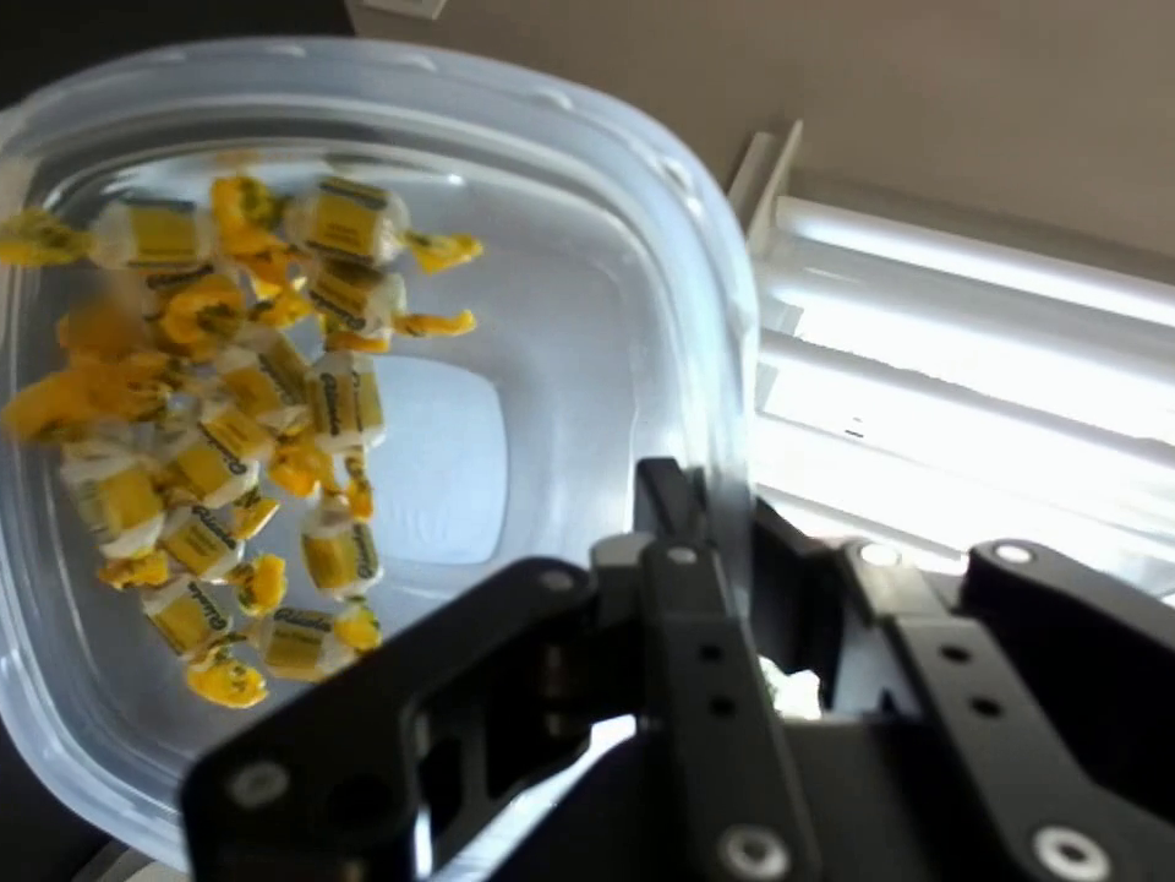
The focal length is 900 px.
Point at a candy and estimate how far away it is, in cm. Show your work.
Location: (348, 218)
Opposite edges: (286, 206), (477, 254)
Span in pixels = √((477 − 286)² + (254 − 206)²) = 197 px
Physical span ≈ 4.2 cm
Depth = focal length × physical span ÷ span in pixels = 900 × 4.2 ÷ 197 = 19.2 cm
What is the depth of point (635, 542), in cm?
13.8
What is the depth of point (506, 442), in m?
0.23
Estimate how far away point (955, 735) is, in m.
0.09
